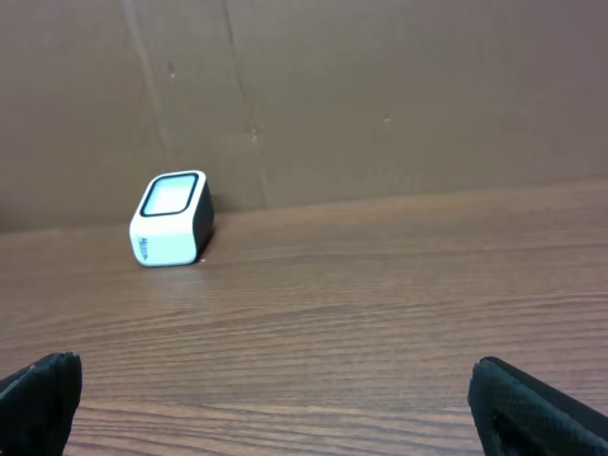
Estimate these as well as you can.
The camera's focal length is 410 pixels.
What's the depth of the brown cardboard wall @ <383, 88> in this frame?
I'd say 56 centimeters.
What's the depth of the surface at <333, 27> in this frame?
I'd say 53 centimeters.
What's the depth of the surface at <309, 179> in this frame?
I'd say 63 centimeters.
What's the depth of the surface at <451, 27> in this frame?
I'd say 52 centimeters.
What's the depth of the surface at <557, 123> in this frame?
I'd say 55 centimeters.
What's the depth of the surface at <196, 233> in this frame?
I'd say 53 centimeters.
